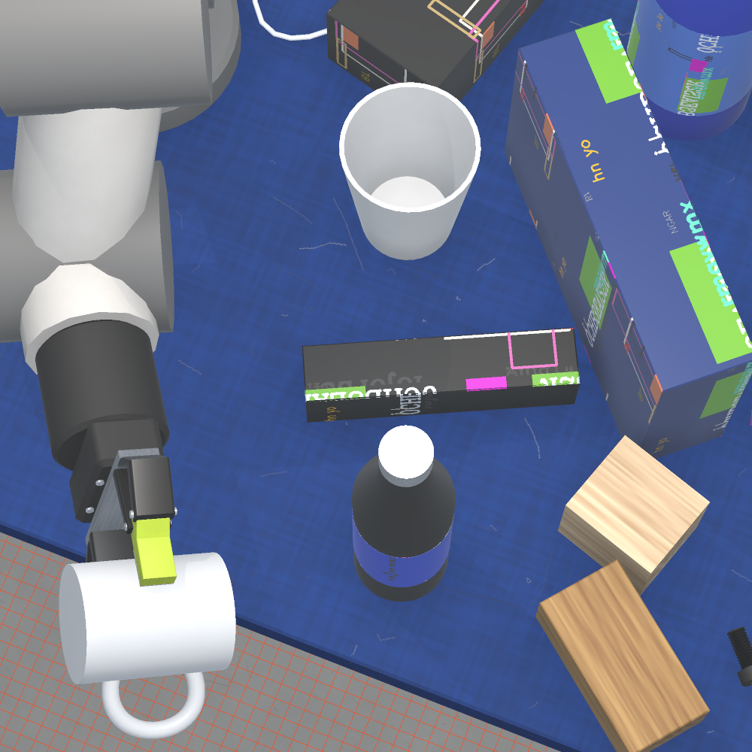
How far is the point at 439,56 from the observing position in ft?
4.95

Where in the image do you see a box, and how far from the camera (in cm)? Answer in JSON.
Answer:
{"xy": [625, 242], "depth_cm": 137.3}

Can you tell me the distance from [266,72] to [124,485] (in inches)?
14.99

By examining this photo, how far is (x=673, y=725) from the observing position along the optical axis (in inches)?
55.09

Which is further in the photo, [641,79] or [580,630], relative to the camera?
[641,79]

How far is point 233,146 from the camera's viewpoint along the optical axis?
1562mm

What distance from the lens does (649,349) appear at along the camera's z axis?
1.35 metres

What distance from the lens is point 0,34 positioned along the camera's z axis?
1.25 meters

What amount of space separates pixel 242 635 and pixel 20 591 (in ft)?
0.70

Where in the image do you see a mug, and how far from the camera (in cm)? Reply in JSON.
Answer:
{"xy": [147, 631], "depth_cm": 128.9}

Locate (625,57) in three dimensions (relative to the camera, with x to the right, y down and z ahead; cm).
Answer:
(15.2, -19.4, 141.1)

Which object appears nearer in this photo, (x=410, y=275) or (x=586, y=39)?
(x=586, y=39)

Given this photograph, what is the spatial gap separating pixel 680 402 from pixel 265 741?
86.0 centimetres

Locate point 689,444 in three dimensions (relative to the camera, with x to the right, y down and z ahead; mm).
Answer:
(201, 44, 1489)

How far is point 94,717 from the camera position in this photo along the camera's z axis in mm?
2134

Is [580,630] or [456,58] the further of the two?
[456,58]

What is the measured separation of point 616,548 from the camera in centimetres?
141.6

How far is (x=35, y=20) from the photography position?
1250 mm

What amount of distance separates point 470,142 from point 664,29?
0.455 ft
